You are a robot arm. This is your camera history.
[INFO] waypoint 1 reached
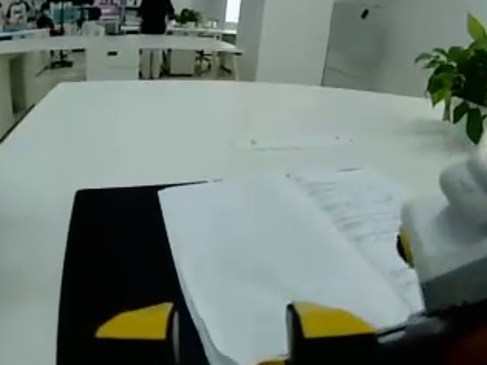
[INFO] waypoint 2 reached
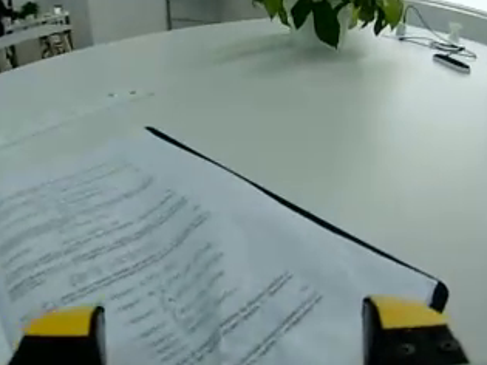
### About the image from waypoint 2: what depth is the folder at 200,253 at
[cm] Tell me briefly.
17.8 centimetres from the camera.

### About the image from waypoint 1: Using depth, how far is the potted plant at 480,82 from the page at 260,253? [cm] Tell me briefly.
Roughly 81.9 centimetres in a straight line.

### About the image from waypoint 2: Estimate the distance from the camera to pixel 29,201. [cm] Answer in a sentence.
Its depth is about 21.3 centimetres.

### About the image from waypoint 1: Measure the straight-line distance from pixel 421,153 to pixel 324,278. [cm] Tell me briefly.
roughly 52.5 centimetres

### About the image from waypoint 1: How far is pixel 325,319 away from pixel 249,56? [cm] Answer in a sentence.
It comes to 304.9 centimetres.

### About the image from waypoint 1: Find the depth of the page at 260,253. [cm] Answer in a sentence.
That's 32.7 centimetres.

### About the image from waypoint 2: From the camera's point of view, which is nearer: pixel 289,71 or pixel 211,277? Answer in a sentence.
That's pixel 211,277.

